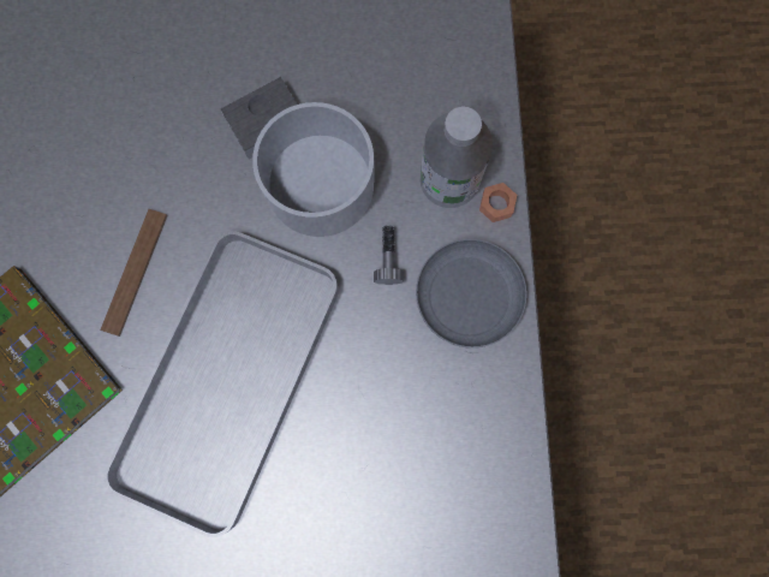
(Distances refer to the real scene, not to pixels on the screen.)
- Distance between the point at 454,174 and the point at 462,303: 132 mm
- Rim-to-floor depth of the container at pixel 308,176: 64 mm
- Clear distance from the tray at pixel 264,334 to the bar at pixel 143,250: 52 mm
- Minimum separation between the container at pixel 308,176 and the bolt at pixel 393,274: 25 mm
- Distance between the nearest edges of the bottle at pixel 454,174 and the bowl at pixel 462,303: 40 mm
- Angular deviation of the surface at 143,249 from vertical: 89 degrees
